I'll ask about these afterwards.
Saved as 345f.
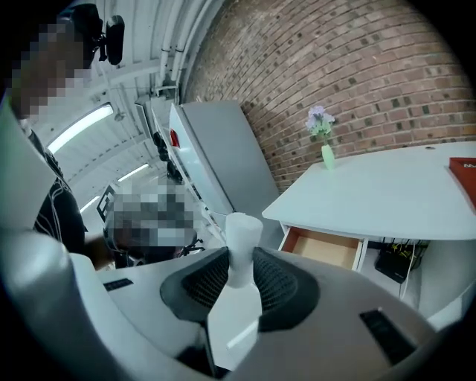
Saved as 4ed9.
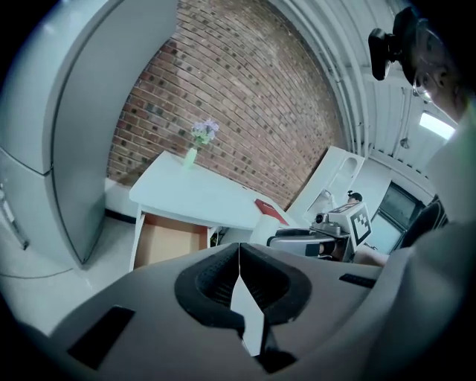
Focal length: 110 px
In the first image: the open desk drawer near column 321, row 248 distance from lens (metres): 0.41
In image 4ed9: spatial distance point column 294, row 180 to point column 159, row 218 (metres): 1.69
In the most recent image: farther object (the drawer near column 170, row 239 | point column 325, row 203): point column 325, row 203
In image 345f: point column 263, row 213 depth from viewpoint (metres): 0.46
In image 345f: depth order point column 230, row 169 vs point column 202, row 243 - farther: point column 202, row 243
